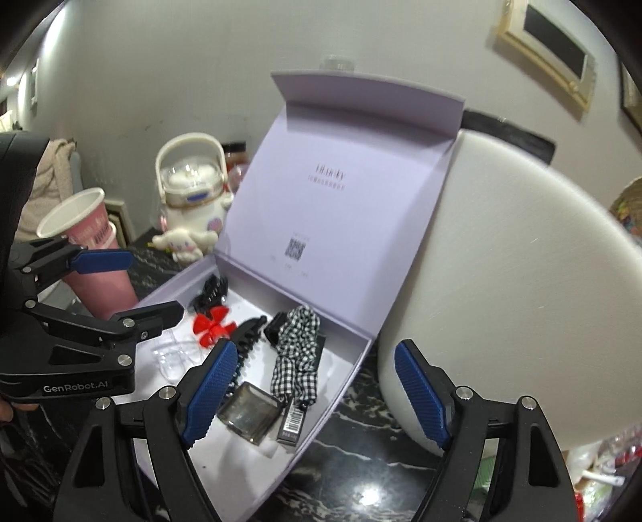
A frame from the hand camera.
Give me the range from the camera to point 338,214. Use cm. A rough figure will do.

24 cm.

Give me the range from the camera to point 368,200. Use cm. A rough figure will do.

23 cm.

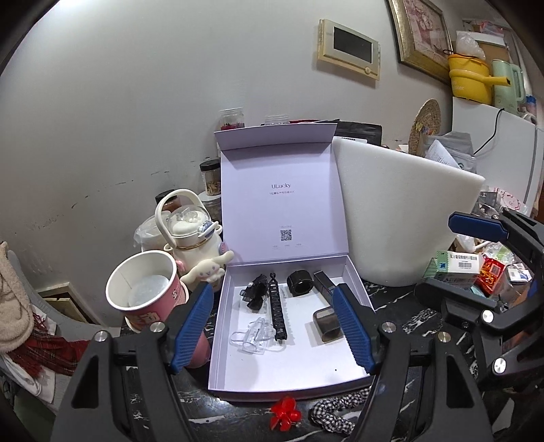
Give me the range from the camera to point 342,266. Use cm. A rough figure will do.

37 cm.

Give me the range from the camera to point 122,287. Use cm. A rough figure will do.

19 cm.

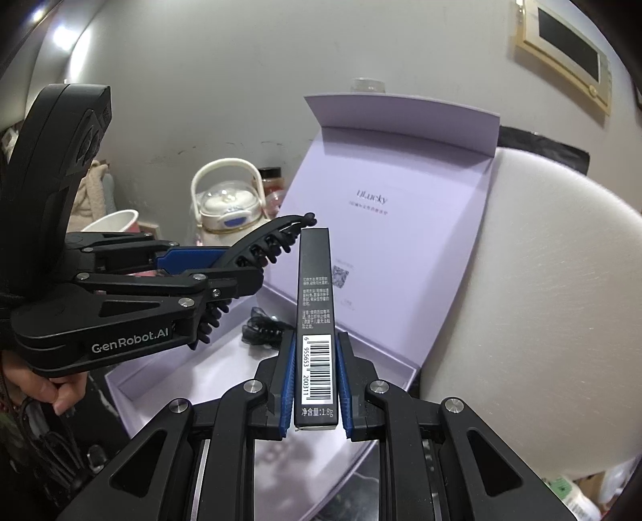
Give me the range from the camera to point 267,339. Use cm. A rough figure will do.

27 cm.

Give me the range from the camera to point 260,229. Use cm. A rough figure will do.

17 cm.

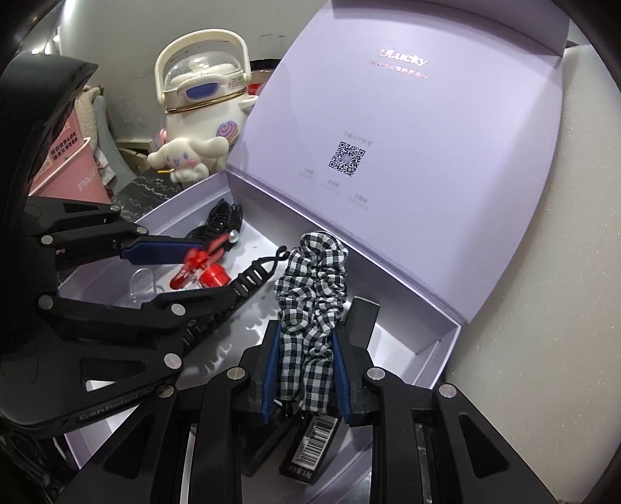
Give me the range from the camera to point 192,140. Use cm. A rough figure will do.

17 cm.

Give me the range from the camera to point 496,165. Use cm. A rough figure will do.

9 cm.

